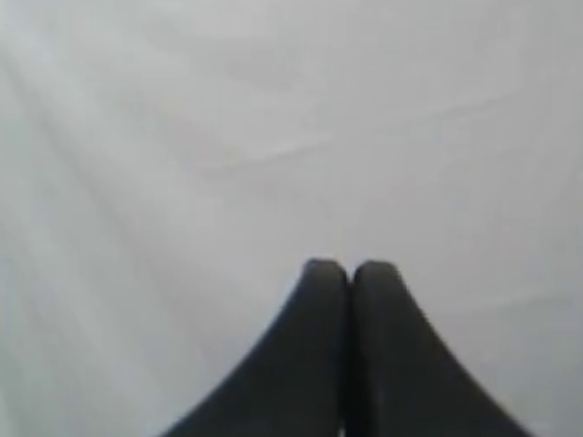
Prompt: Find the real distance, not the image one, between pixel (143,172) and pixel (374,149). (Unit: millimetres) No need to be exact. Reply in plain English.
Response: roughly 262 mm

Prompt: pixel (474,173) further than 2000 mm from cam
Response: No.

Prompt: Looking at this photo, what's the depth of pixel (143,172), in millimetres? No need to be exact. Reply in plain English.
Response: The depth is 962 mm.

